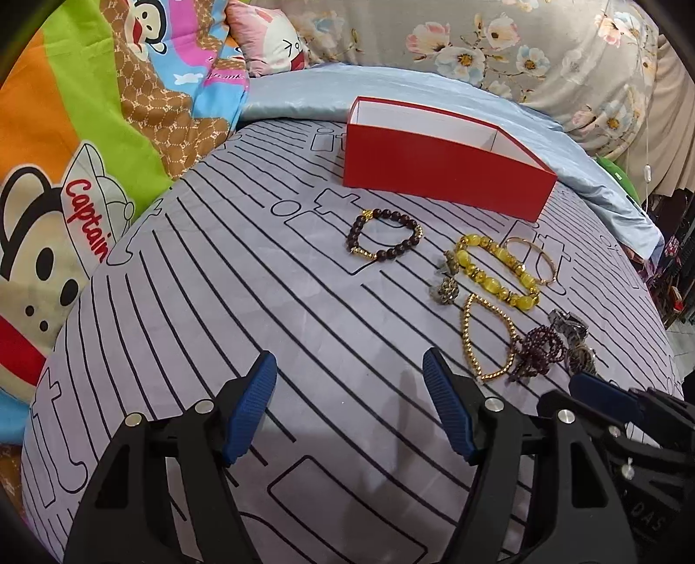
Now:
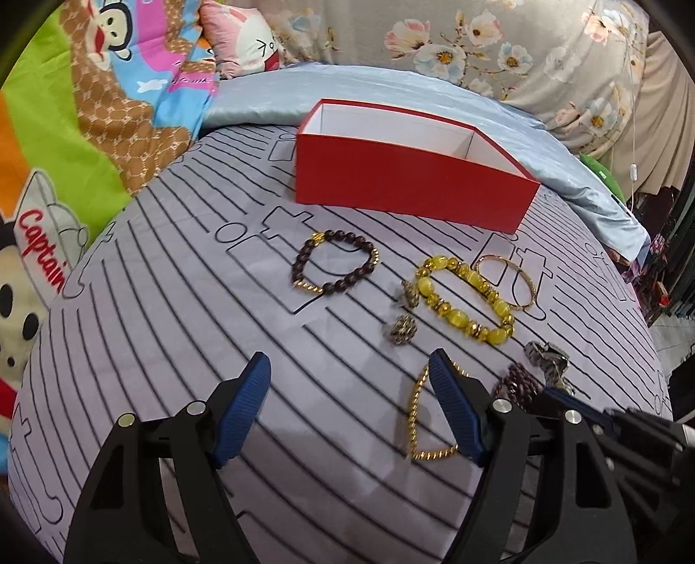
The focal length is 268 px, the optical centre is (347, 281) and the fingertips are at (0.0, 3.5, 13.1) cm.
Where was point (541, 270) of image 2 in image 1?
[561, 254]
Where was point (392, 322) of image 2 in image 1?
[438, 284]
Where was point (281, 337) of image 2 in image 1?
[342, 294]
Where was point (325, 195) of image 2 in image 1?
[370, 180]
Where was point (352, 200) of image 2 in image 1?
[394, 185]
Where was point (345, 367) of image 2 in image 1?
[400, 319]
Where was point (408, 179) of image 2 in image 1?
[444, 168]
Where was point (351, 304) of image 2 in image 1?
[401, 269]
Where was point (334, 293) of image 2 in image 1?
[386, 260]
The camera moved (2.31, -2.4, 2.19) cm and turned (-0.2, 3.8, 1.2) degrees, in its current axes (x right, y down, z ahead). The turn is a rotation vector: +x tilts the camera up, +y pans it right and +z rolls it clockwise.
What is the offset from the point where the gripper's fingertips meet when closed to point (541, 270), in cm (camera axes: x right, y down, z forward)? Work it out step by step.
Match in image 1: (561, 254)
Lens distortion: too large to triangulate
Depth by eye ≈ 21.3 cm
Right of the camera ≈ 19.2 cm
Down from the camera ≈ -1.2 cm
Offset = (right, down, depth) - fingertips = (19.2, -1.2, 21.3) - (0.0, 3.5, 13.1) = (19.2, -4.7, 8.2) cm
Would the fingertips close on that exact spot? no
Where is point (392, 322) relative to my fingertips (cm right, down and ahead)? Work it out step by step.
Match in image 1: (438, 284)
Lens distortion: small
Corrected for the turn = (438, 284) rotated by (0.2, -3.8, -1.2) degrees = (419, 281)
Disparity in y = 281 - 322 = -41 px
Pixels from centre = 281 - 281 = 0 px
Depth = (focal length * move down - pixels from centre * move ahead) / disparity = (268 * (-2.4) - 0 * 2.19) / (-41) = (-643.2 - 0) / (-41) = -643.2 / (-41) = 15.7 cm
Right of the camera = (x - centre x) * depth / focal length = (392 - 347) * 15.7 / 268 = 2.6 cm
Down from the camera = (y - centre y) * depth / focal length = (322 - 281) * 15.7 / 268 = 2.4 cm
Offset = (right, down, depth) - fingertips = (2.6, 2.4, 15.7) - (0.0, 3.5, 13.1) = (2.6, -1.1, 2.6) cm
Would the fingertips close on that exact spot? no
